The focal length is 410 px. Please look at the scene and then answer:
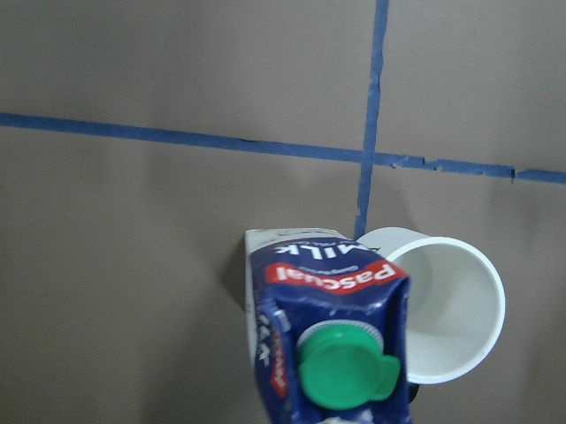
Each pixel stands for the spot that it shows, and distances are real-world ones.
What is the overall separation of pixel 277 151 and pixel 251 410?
0.708ft

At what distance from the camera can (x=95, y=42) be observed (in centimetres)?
30.3

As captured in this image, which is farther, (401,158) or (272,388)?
(401,158)

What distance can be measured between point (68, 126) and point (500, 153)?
344mm

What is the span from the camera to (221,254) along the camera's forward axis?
1.079 feet

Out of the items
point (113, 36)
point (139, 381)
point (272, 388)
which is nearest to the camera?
point (272, 388)

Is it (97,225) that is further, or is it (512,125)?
(512,125)

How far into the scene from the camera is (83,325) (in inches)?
12.74

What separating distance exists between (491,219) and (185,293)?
0.859 ft

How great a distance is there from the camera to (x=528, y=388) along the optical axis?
36.8cm

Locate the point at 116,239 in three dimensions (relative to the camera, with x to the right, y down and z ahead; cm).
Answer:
(-13.0, 2.0, 32.0)

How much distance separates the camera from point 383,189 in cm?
33.7

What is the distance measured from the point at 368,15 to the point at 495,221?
0.20 meters

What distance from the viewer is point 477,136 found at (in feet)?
1.11

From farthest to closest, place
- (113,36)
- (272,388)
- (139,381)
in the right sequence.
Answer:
(139,381), (113,36), (272,388)

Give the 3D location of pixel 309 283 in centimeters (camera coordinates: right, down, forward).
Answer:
(0.9, 2.3, 13.7)

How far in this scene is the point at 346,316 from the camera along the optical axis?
0.427 feet

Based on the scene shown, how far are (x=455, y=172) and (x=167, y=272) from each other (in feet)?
0.81

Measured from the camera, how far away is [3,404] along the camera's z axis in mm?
323

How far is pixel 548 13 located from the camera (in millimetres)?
334

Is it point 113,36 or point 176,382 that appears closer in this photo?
point 113,36

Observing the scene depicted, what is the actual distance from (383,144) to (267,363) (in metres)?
0.24

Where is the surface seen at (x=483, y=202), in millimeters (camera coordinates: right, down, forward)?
(168, -10, 346)
